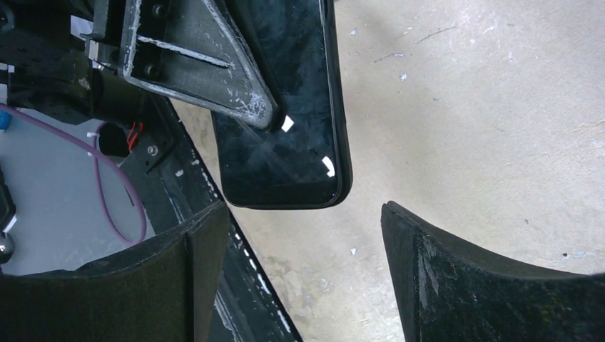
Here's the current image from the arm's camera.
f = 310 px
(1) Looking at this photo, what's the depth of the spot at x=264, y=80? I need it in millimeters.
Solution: about 155 mm
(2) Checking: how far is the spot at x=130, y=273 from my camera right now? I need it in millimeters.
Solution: about 67 mm
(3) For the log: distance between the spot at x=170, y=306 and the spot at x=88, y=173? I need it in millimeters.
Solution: about 496 mm
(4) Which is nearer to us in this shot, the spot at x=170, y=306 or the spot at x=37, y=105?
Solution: the spot at x=170, y=306
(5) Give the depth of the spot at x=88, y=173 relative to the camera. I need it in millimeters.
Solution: about 476 mm
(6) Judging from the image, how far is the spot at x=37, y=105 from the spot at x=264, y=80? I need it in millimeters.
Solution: about 308 mm
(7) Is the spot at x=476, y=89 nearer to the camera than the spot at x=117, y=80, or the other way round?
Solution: the spot at x=476, y=89
